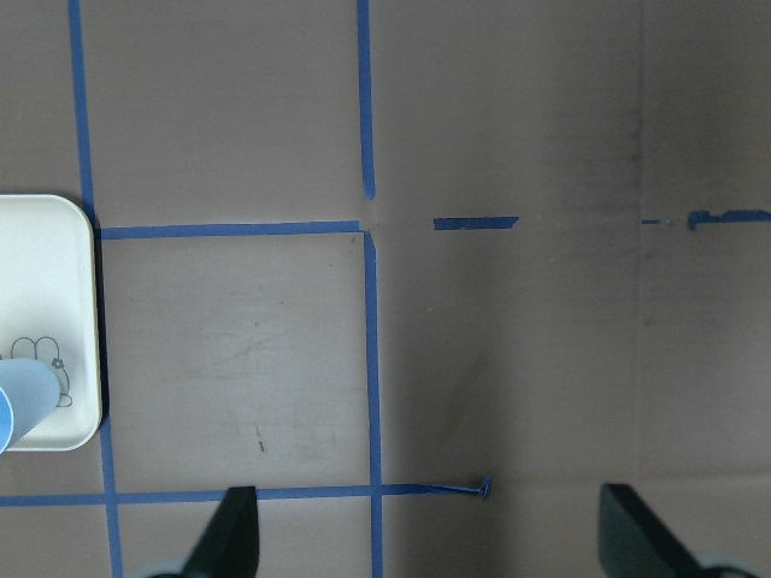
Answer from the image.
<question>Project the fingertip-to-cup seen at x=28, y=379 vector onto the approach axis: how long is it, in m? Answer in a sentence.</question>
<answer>Measured along the approach axis, the fingertips are short of the cup seen at x=28, y=379 by 0.285 m.</answer>
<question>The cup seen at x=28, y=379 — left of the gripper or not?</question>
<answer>Yes.</answer>
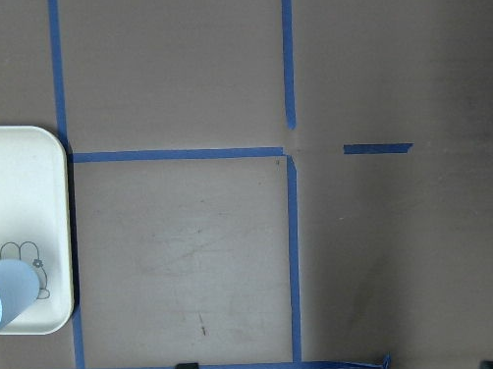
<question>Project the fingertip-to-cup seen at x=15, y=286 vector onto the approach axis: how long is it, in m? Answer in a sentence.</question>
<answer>Measured along the approach axis, the fingertips are short of the cup seen at x=15, y=286 by 0.277 m.</answer>
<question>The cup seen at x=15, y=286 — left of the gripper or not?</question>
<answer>Yes.</answer>
